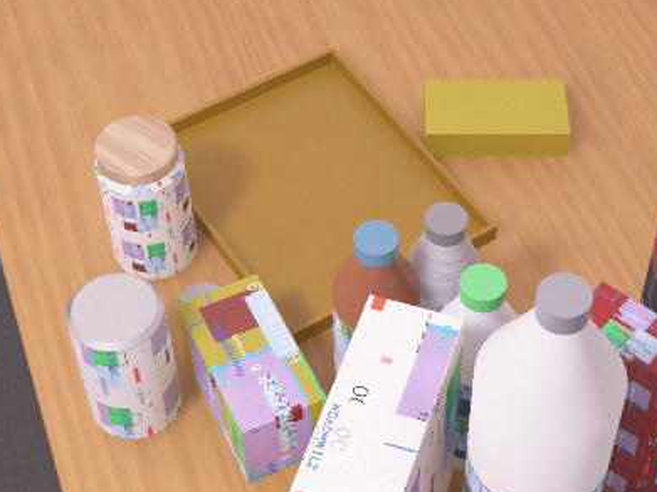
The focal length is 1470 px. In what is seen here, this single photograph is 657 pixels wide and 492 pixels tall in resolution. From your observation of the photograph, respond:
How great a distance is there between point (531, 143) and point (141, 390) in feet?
1.338

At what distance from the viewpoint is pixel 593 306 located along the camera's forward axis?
3.103 ft

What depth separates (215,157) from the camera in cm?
125.1

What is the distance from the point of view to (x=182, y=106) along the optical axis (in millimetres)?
1293

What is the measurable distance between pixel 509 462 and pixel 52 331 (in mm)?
447

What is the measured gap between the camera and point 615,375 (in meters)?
0.813

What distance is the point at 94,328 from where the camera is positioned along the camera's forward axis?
3.272 feet

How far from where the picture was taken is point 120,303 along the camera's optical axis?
1.010m

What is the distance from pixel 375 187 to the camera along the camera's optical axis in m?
1.226

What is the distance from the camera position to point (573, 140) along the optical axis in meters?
1.258

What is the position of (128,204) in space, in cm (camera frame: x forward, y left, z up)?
(109.7, 14.7, 3.1)

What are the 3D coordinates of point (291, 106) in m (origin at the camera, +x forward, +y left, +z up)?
(1.286, 0.032, 0.121)
